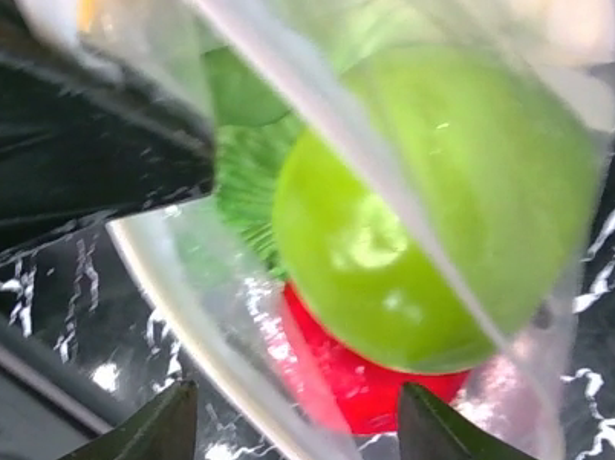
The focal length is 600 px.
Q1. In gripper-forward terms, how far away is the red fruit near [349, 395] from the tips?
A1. 2.6 cm

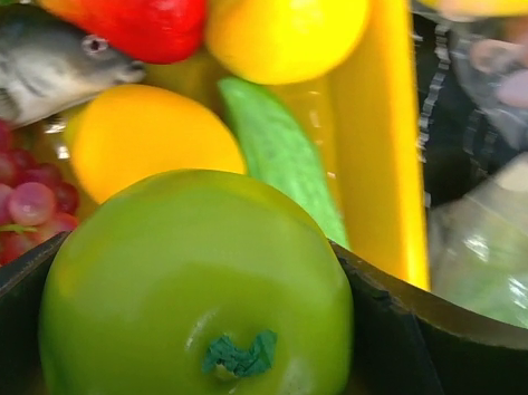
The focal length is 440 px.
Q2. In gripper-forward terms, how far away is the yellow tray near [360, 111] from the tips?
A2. 10.4 cm

